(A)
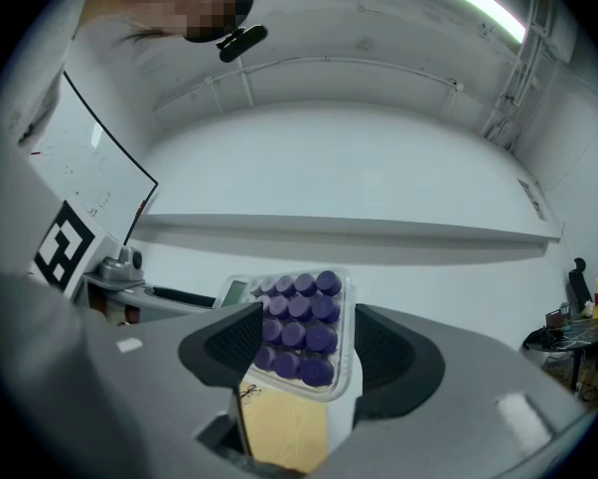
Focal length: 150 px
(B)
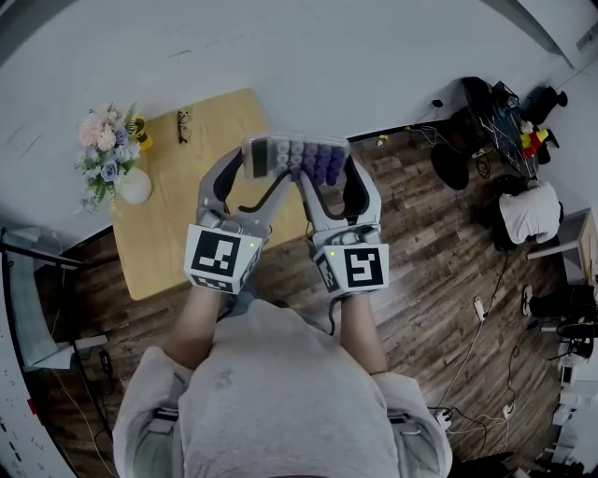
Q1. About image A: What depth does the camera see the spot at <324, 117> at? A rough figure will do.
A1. 1037 millimetres

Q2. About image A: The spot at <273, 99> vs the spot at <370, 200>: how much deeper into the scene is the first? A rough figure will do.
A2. 681 millimetres

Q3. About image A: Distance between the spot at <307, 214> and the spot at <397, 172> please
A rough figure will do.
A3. 574 millimetres

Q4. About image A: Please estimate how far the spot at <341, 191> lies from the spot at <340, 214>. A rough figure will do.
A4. 133 millimetres

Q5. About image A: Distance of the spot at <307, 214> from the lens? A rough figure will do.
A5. 616 millimetres

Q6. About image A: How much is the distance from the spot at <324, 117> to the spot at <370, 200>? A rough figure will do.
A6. 960 millimetres

